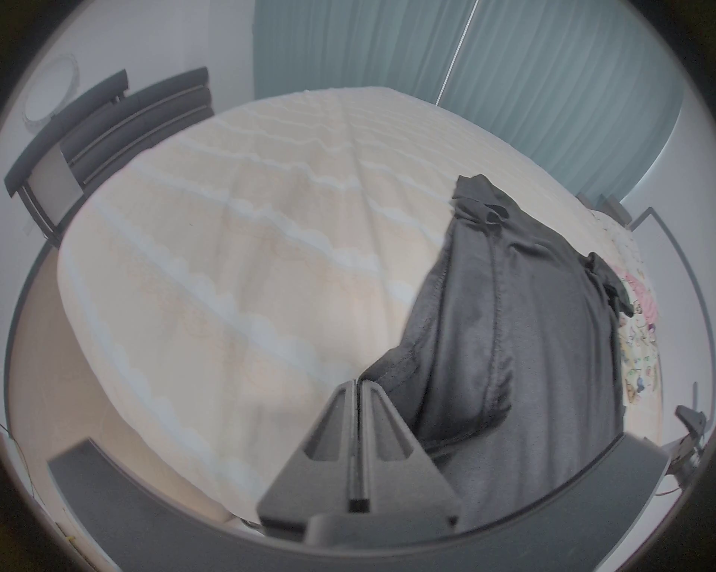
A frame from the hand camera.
Q: Depth reading at point column 464, row 290?
A: 5.4 in
Q: point column 222, row 328 or point column 391, row 257 nearer to camera
A: point column 222, row 328
Q: Which one's further back, point column 336, row 200 or point column 248, row 298?
A: point column 336, row 200
Q: What depth would a depth sensor at the camera report for point column 198, row 409?
A: 2.9 in
Q: How far into the scene is point column 380, row 288, counting from the camera?
A: 5.0 in
Q: Please determine how far apart point column 464, row 290 and point column 380, row 288 are.
A: 2.7 in
Q: Next, the distance between point column 336, row 200 and point column 198, row 409.
A: 7.1 in
